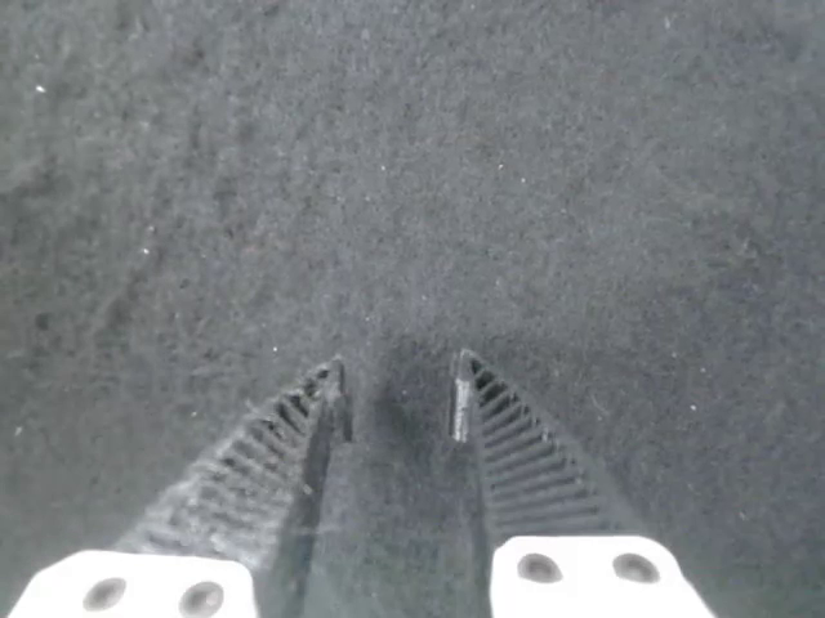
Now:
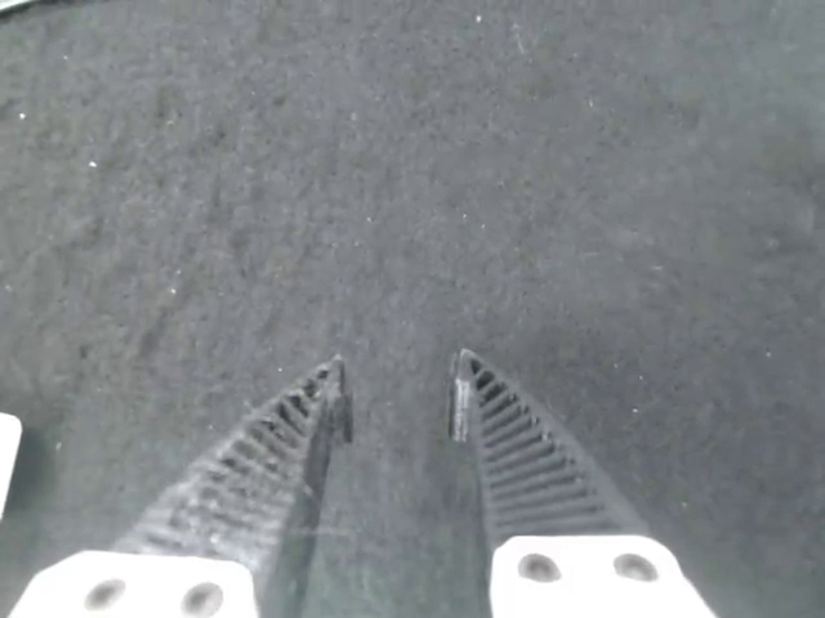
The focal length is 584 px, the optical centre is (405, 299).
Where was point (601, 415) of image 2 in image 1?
[655, 412]
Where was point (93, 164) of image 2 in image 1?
[41, 88]
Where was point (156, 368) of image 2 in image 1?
[129, 344]
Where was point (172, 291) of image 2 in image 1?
[144, 252]
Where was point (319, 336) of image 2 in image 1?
[322, 311]
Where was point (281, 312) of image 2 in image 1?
[277, 280]
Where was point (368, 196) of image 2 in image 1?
[382, 138]
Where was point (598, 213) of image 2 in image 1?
[667, 167]
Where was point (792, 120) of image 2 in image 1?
out of view
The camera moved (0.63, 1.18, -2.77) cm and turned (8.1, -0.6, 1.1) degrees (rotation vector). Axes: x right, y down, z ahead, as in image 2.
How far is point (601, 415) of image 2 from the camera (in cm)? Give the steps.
Same point in image 1: (655, 412)
Lens distortion: small
With the camera's turn undone = (655, 412) rotated by (-8.1, 0.6, -1.1) degrees = (675, 496)
Shift in y = 496 - 415 = 81 px
Pixels from centre = 496 - 299 = 197 px
Depth = (focal length · move down - pixels from centre · move ahead) / shift = (584 · 1.18 - 197 · (-2.77)) / 81 = (689.12 - (-545.69)) / 81 = 1234.81 / 81 = 15.2 cm
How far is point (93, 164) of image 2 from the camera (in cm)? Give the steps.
Same point in image 1: (41, 88)
Lens distortion: small
With the camera's turn undone = (41, 88) rotated by (-8.1, 0.6, -1.1) degrees = (60, 185)
Shift in x = 60 - 93 = -33 px
Pixels from centre = 60 - 405 = -345 px
Depth = (focal length · move right - pixels from centre · move ahead) / shift = (584 · 0.63 - (-345) · (-2.77)) / (-33) = (367.92 - 955.65) / (-33) = -587.73 / (-33) = 17.8 cm
